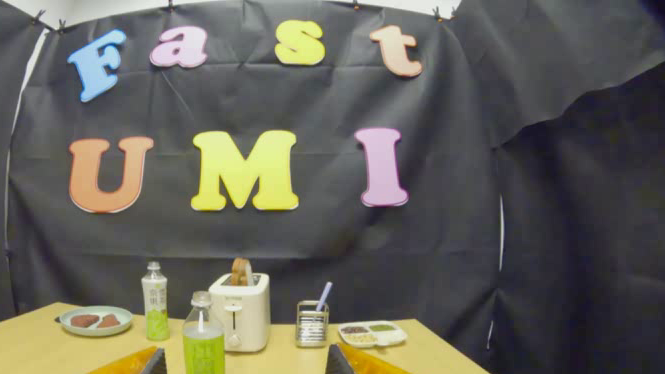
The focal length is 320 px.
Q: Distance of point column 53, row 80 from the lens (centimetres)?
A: 88.9cm.
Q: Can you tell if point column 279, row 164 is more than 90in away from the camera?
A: No.
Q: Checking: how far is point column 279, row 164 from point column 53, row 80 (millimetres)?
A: 1057mm.
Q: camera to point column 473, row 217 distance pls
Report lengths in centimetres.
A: 98.8cm.
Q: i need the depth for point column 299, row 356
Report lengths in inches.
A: 23.4in.
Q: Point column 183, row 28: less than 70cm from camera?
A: No.
